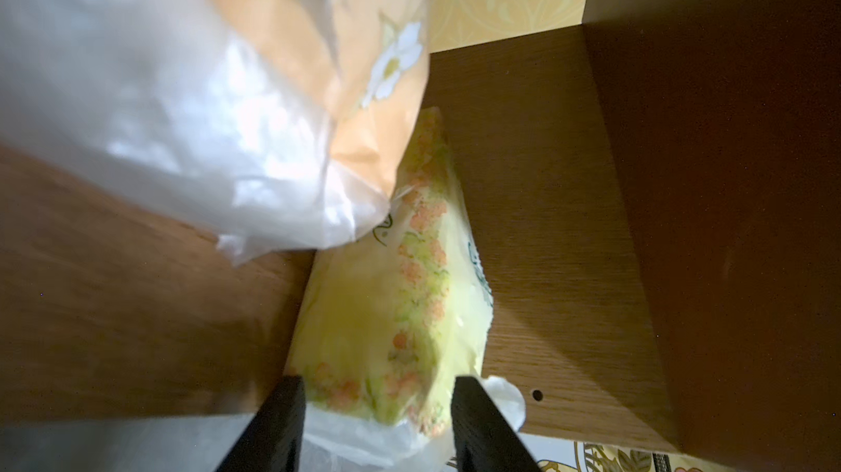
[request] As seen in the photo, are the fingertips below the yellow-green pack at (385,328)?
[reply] Yes
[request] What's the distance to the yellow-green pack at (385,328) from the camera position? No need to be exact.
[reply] 10 cm
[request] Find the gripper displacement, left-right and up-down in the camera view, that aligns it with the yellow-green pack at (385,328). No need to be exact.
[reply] Right by 0 cm, up by 1 cm
